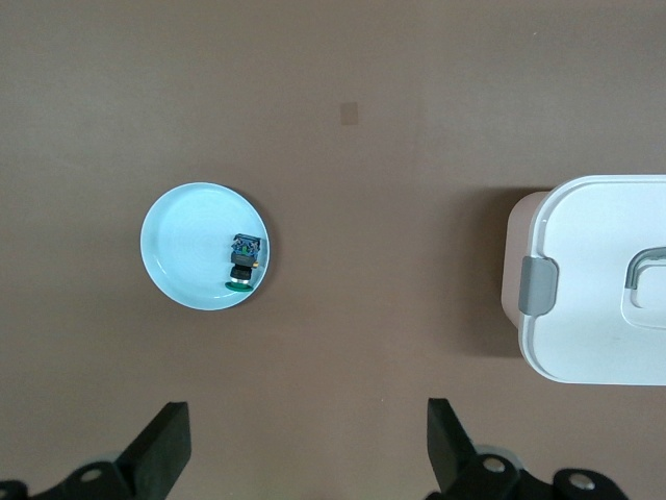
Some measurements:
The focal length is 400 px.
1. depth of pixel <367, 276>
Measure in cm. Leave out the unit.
59.6
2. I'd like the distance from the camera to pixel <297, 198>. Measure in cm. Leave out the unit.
57.4
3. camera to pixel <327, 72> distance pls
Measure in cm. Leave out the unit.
53.8
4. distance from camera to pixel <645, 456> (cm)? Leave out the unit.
64.6
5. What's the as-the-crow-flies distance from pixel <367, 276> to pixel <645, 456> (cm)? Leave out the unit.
54.1
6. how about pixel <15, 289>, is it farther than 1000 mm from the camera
no
